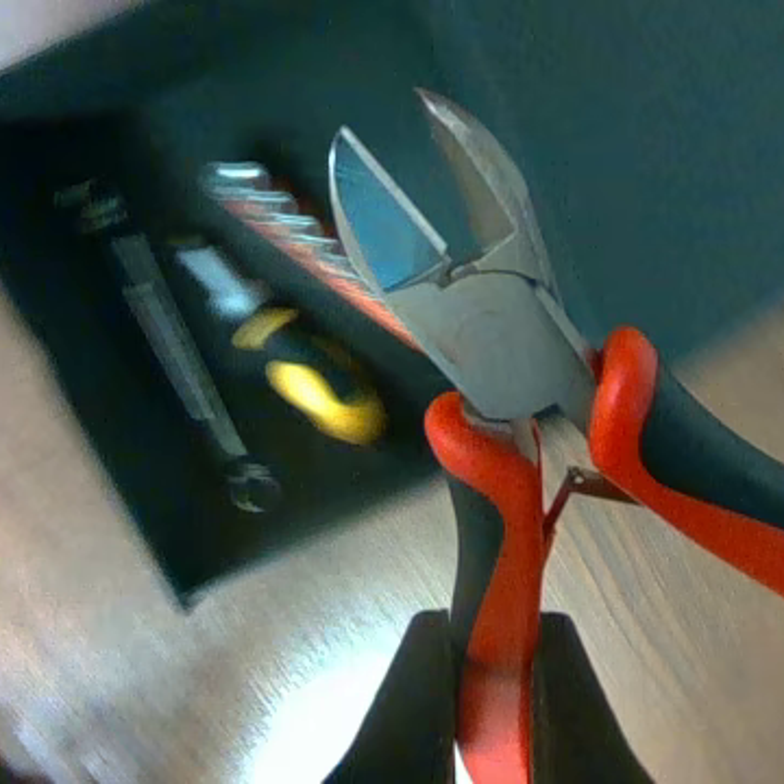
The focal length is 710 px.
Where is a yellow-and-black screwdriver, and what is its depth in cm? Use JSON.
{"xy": [312, 371], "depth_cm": 30.9}
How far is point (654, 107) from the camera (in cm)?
31.8
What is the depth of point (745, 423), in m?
0.347
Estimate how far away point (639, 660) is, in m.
0.366
